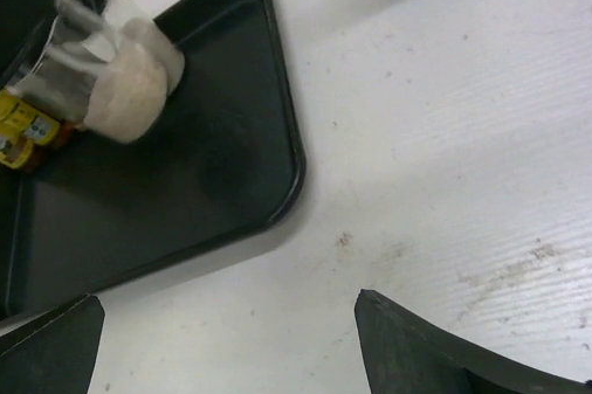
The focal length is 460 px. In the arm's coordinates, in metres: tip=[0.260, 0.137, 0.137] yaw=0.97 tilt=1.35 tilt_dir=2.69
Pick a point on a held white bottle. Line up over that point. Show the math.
Held white bottle: at (126, 82)
Going straight down, the gripper lands at: (364, 359)
Offset right in the picture ~ -0.096 m
Offset up in the picture ~ 0.168 m
Picture right, in the arm's axes = (cos(yaw), sin(yaw)) = (cos(0.97), sin(0.97)) = (0.565, 0.825)
Picture up, in the arm's axes = (-sin(yaw), cos(yaw)) = (-0.825, 0.565)
Move = offset right * picture right + offset up * picture up = -0.096 * (0.565, 0.825) + 0.168 * (-0.825, 0.565) = (-0.193, 0.016) m
New position = tip + move = (0.260, 0.137) + (-0.193, 0.016) = (0.067, 0.153) m
Length of the move = sqrt((-0.193)**2 + 0.016**2) = 0.194 m
Lined up before moving (within 0.02 m)? 0.194 >= 0.02, so no
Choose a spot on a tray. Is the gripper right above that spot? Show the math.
Tray: at (194, 181)
Going straight down, the gripper lands at: (364, 359)
Offset right in the picture ~ -0.111 m
Offset up in the picture ~ 0.144 m
Picture right, in the arm's axes = (cos(yaw), sin(yaw)) = (cos(0.97), sin(0.97)) = (0.565, 0.825)
Picture up, in the arm's axes = (-sin(yaw), cos(yaw)) = (-0.825, 0.565)
Move = offset right * picture right + offset up * picture up = -0.111 * (0.565, 0.825) + 0.144 * (-0.825, 0.565) = (-0.182, -0.010) m
New position = tip + move = (0.260, 0.137) + (-0.182, -0.010) = (0.078, 0.127) m
Length of the move = sqrt((-0.182)**2 + (-0.010)**2) = 0.182 m
Lined up (within 0.02 m)? 0.182 >= 0.02, so no
